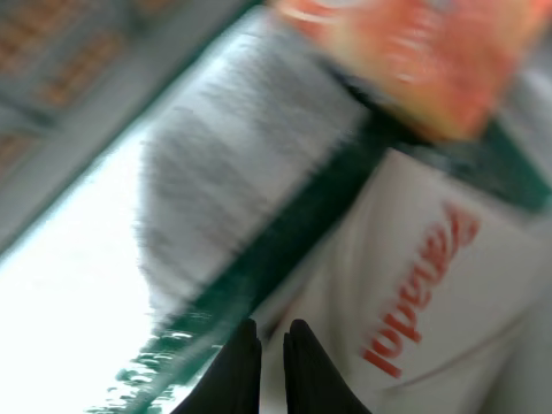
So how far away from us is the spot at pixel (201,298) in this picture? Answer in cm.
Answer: 12.0
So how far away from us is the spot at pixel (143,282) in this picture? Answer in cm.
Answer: 11.6
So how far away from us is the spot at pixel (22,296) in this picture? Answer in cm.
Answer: 11.0
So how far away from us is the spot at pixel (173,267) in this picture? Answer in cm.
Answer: 11.7
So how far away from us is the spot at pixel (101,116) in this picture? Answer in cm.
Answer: 11.2
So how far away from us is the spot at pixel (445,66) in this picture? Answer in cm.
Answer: 11.2
